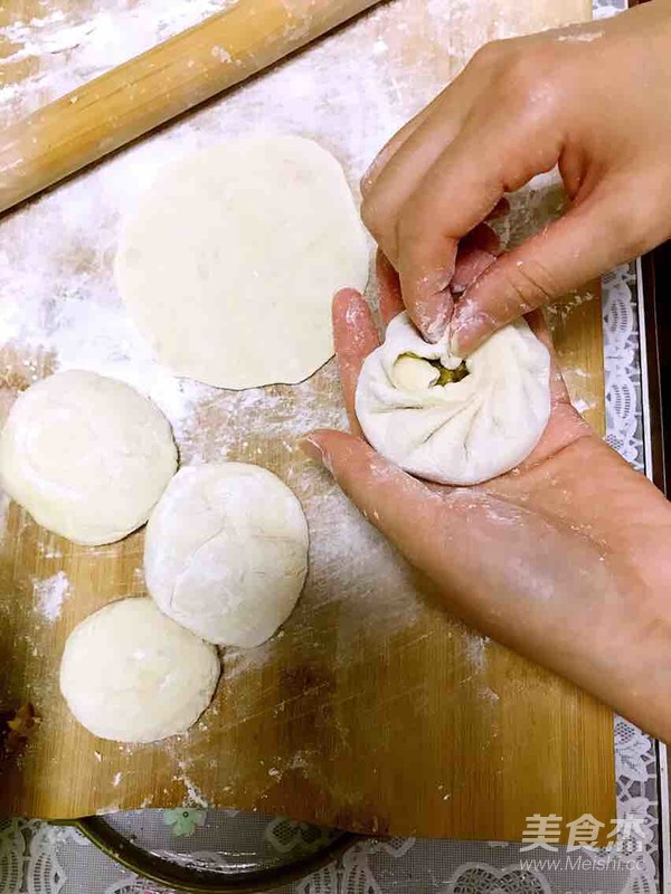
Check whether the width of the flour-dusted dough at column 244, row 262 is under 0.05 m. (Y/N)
N.

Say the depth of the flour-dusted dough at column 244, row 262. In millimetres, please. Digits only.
430

